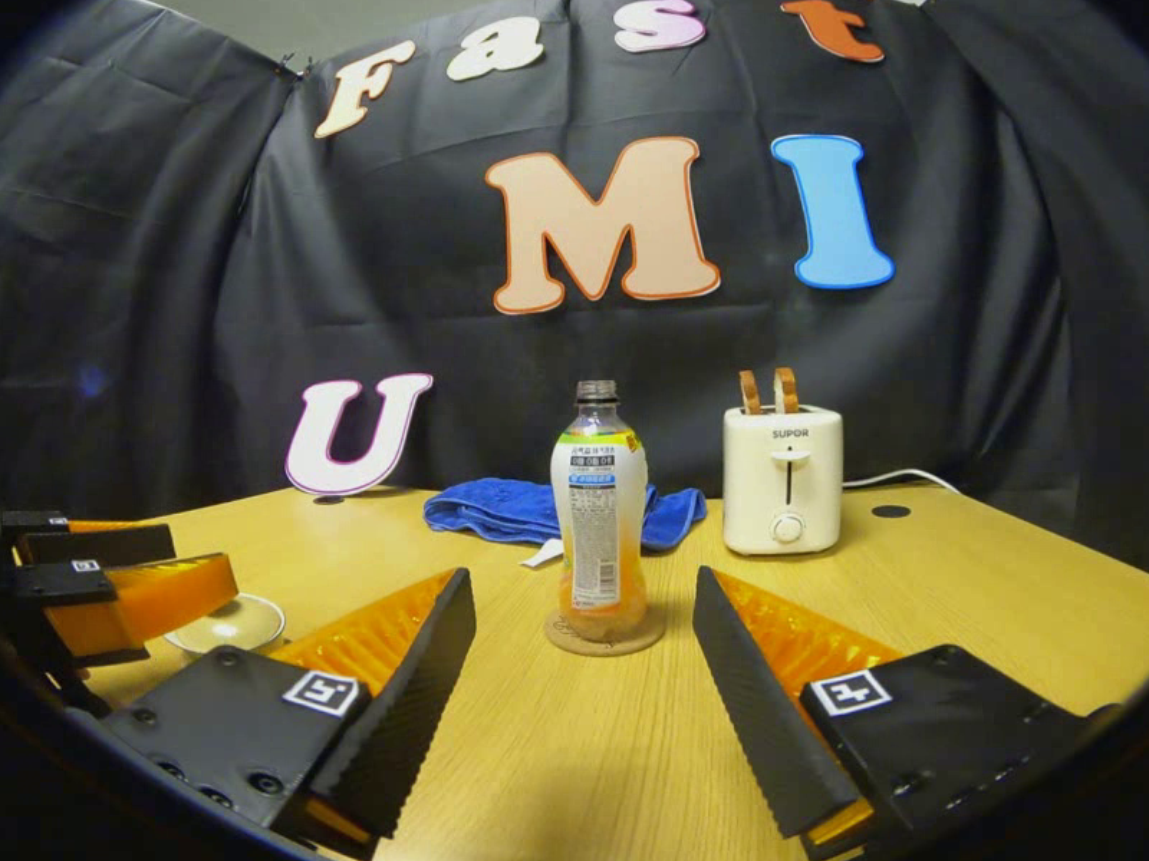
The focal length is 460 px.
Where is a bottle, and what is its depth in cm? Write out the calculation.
Position in the image: (601, 467)
Edge pixels: (556, 510), (644, 510)
Apparent size = 644 - 556 = 88 px
Actual size ≈ 5.9 cm
Depth = focal length * actual size / apparent size = 460 * 5.9 / 88 = 30.8 cm
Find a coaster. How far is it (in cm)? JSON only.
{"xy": [563, 636], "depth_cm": 31.2}
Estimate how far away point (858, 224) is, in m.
0.625
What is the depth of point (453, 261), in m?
0.790
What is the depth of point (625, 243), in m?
0.731
